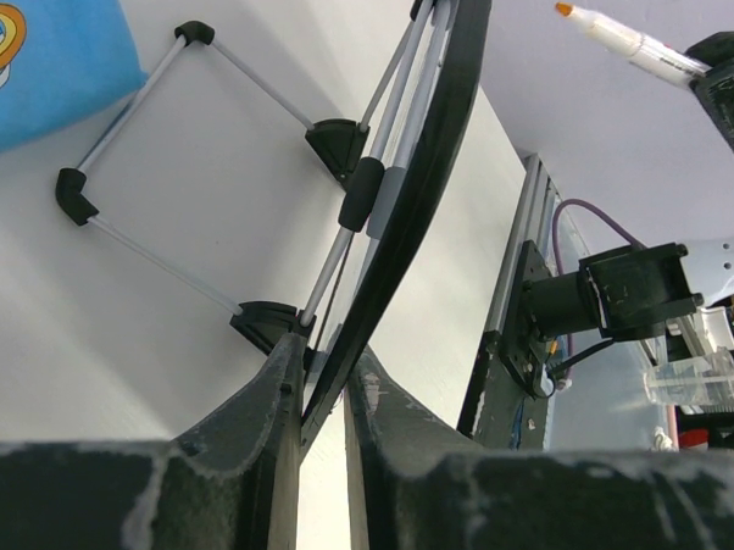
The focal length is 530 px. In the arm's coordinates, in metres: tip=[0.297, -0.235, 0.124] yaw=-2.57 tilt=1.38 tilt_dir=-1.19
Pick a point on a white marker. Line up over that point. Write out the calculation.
White marker: pixel (646, 53)
Where the gripper would land: (132, 401)
Gap right in the image: about 0.073 m
Gap up in the image: about 0.101 m
Image right, in the arm's axes = (cos(yaw), sin(yaw)) = (cos(-2.57), sin(-2.57)) = (-0.841, -0.541)
Image up, in the arm's axes = (-sin(yaw), cos(yaw)) = (0.541, -0.841)
Move = gap right * image right + gap up * image up = 0.073 * (-0.841, -0.541) + 0.101 * (0.541, -0.841) = (-0.007, -0.124) m
Target = tip + move = (0.297, -0.235) + (-0.007, -0.124) = (0.290, -0.359) m
Length of the move = sqrt((-0.007)^2 + (-0.124)^2) = 0.124 m
Lined up before the move (within 0.02 m)? 0.124 >= 0.02, so no
